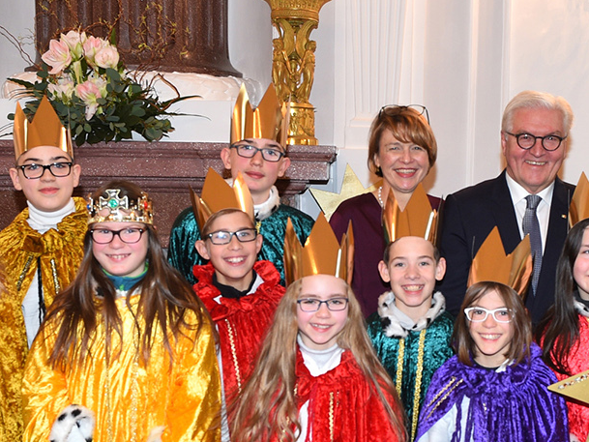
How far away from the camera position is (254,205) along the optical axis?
3127 mm

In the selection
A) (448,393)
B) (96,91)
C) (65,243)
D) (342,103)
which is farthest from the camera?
(342,103)

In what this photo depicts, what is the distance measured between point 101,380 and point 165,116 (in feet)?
8.02

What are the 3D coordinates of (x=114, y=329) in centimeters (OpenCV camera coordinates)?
(-47, 29, 246)

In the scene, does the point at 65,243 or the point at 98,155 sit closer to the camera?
the point at 65,243

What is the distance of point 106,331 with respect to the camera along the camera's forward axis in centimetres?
246

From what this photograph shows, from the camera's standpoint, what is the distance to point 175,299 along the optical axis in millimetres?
2506

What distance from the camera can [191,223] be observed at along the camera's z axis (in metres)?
3.20

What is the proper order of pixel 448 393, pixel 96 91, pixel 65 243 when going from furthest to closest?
pixel 96 91
pixel 65 243
pixel 448 393

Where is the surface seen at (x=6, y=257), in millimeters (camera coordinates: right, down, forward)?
(-820, 112, 2757)

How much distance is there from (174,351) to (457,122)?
9.68 feet

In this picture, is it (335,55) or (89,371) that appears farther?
(335,55)

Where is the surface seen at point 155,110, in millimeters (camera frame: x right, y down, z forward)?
(-619, -487, 4359)

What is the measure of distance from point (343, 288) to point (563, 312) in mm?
600

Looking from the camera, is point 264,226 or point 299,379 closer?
point 299,379

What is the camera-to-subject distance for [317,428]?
2.30 meters

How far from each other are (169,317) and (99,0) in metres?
3.01

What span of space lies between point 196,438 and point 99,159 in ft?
7.05

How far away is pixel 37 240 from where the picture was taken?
279 centimetres

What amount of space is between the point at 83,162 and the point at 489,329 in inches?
97.6

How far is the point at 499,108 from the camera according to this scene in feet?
16.7

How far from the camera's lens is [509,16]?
5.14 metres

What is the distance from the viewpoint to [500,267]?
237 cm
